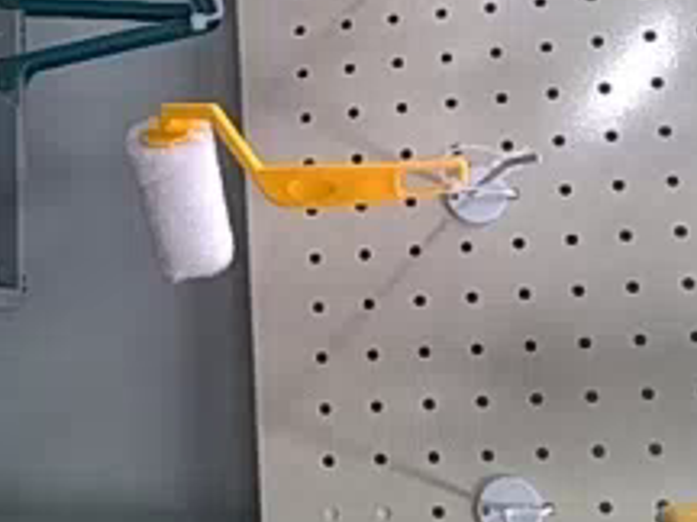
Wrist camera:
what is distance of point (169, 262) to the camera
(1) 34.8 cm
(2) 18.0 cm
1

Depth of point (695, 175) from the viewer?
(1) 160.6 cm
(2) 65.4 cm
(3) 102.5 cm
(4) 41.7 cm
4

Compute the depth of point (346, 98) in camera coordinates.
(1) 42.6 cm
(2) 24.8 cm
1

Point (169, 262) is how far from point (346, 98)?
(1) 15.6 cm
(2) 25.9 cm
(3) 43.1 cm
(4) 9.4 cm
1

Of the two, point (143, 11) and point (124, 127), which is closest to the camera?
(1) point (124, 127)
(2) point (143, 11)
2

